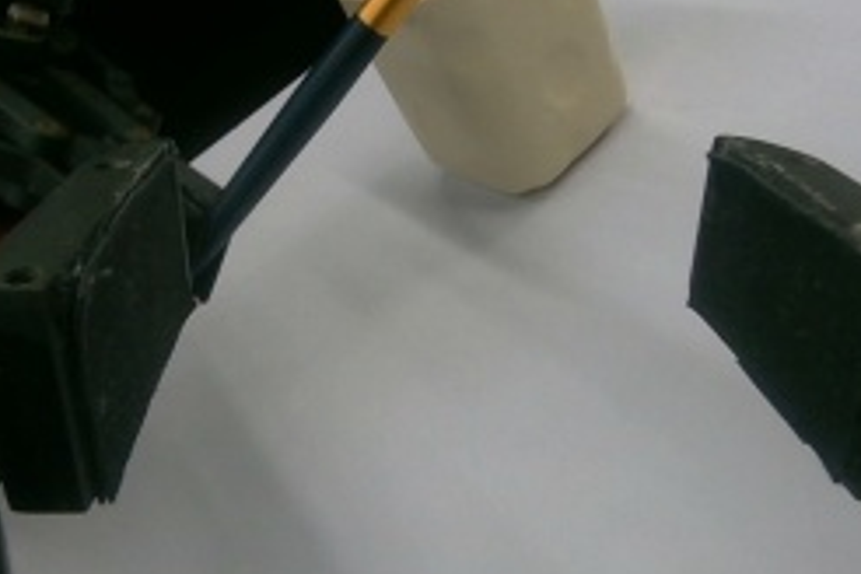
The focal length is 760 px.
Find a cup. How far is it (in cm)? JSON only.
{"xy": [498, 68], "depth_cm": 29.4}
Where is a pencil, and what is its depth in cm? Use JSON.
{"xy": [330, 78], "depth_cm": 14.8}
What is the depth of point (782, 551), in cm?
19.0
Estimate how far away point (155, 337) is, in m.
0.094
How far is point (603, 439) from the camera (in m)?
0.235
